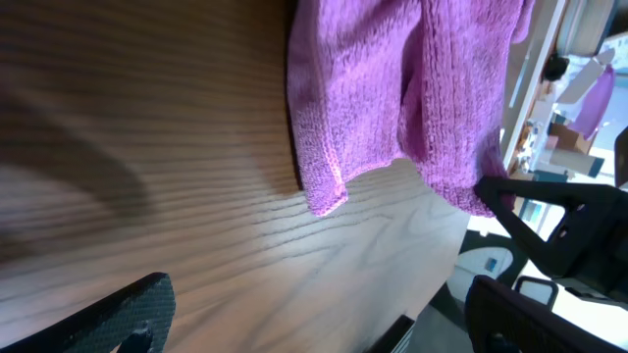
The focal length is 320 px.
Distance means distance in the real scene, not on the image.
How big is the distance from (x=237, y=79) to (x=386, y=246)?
261 mm

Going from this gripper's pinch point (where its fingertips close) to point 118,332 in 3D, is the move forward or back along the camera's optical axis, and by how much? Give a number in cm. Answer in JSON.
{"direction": "back", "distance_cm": 2.4}

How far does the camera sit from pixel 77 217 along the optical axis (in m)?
0.096

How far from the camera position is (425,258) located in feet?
1.667

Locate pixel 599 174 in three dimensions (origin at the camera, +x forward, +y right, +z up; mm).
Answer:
(1380, 1237, 16)

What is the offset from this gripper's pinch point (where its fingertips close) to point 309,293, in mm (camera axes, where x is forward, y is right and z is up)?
(138, -4, -51)

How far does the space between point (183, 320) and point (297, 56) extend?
0.129 meters

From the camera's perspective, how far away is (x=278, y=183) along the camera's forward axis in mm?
166

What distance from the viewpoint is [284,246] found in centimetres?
18.8

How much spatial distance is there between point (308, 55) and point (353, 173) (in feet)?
0.314

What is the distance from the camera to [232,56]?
0.395ft

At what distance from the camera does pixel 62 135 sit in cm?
8.7

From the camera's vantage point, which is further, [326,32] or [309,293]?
[309,293]

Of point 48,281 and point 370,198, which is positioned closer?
point 48,281

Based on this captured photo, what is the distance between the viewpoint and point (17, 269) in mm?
89

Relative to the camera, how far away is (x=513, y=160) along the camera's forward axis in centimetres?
100.6

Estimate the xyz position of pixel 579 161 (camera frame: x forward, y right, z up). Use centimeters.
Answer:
(134.9, 112.5, 7.0)

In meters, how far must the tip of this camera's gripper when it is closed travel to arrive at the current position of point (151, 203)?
0.066

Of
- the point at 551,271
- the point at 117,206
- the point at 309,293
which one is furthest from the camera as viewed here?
the point at 309,293

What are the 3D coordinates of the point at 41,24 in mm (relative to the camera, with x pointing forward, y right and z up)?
(77, -67, 37)

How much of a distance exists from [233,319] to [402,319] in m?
0.413

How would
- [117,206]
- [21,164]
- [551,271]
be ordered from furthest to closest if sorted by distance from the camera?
[551,271], [117,206], [21,164]

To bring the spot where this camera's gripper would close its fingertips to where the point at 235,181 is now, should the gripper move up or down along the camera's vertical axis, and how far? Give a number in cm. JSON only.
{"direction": "up", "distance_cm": 3.2}

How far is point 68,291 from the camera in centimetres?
10.1

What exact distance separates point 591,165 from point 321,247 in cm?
159.7

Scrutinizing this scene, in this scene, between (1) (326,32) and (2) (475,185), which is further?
(2) (475,185)

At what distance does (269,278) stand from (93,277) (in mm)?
97
